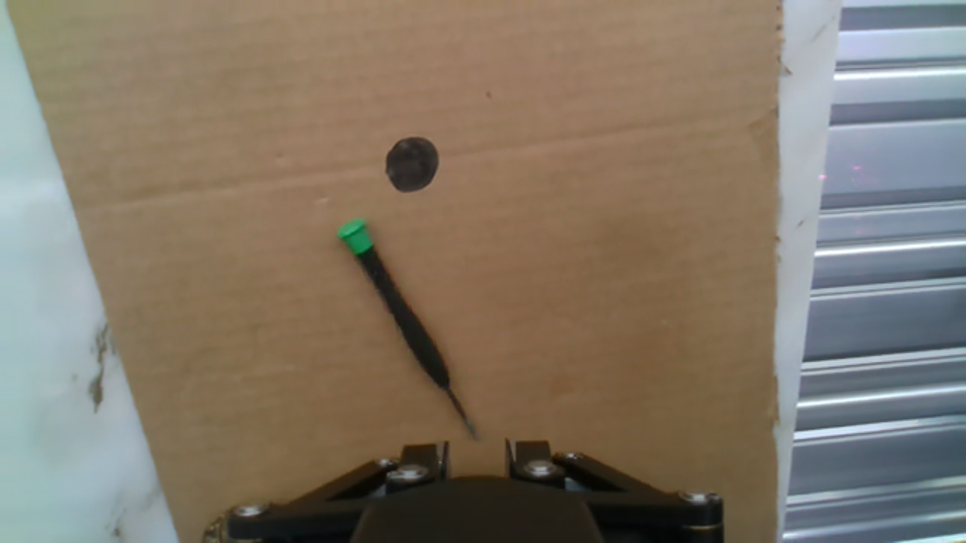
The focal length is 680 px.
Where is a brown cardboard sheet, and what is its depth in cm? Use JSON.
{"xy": [578, 249], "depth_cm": 29.6}
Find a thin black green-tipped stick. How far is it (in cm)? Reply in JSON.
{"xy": [353, 234], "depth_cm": 27.8}
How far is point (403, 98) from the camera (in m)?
0.27
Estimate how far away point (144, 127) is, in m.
0.26
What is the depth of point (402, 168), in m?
0.28
